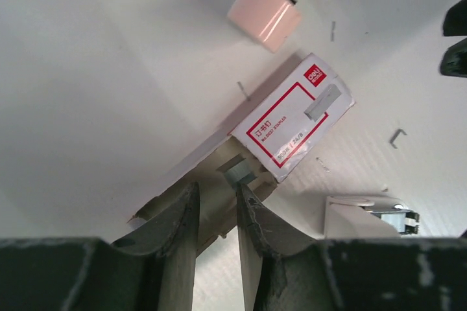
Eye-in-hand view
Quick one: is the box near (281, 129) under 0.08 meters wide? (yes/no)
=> yes
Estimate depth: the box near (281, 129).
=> approx. 151 millimeters
